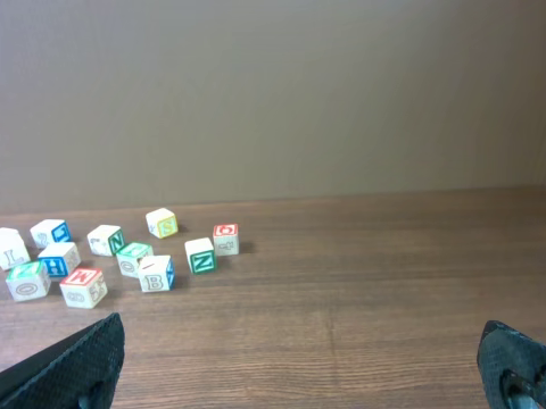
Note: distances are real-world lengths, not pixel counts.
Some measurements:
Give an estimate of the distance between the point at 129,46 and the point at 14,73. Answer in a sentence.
As the crow flies, the point at 129,46 to the point at 14,73 is 0.169 m.
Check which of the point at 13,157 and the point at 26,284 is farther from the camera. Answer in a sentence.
Of the point at 13,157 and the point at 26,284, the camera is farther from the point at 13,157.
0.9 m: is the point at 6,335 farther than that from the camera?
No.
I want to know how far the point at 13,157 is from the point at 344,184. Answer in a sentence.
The segment joining the point at 13,157 and the point at 344,184 has a length of 0.528 m.
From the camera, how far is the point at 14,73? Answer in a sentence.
Along the camera's viewing axis, the point at 14,73 is 0.548 m out.
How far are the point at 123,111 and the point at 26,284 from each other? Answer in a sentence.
Between the point at 123,111 and the point at 26,284, the distance is 0.277 m.
